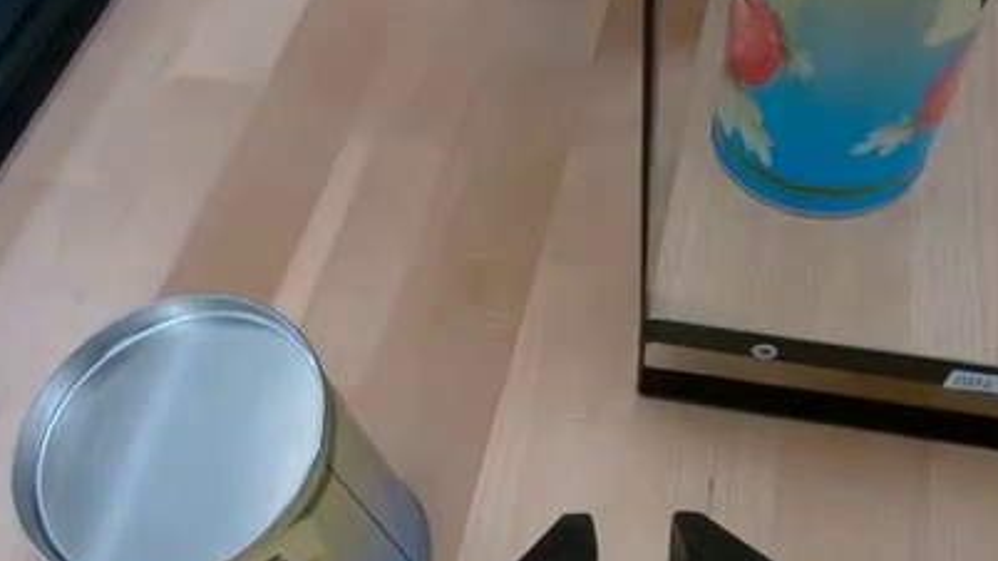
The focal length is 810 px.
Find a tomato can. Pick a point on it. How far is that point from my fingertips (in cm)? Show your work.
Where the fingertips would meet: pixel (628, 544), depth ≈ 11.0 cm
Tomato can: pixel (217, 505), depth ≈ 16.3 cm
Ahead = object depth - fingertip depth = 16.3 - 11.0 = 5.3 cm
Right of the fingertips ≈ -7.8 cm
Down from the fingertips ≈ 0.2 cm
Straight-line distance = √(ahead² + right² + down²) = √(5.3² + (-7.8)² + 0.2²) = 9.4 cm
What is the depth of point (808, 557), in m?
0.242
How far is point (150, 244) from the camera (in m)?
0.316
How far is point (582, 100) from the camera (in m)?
0.334
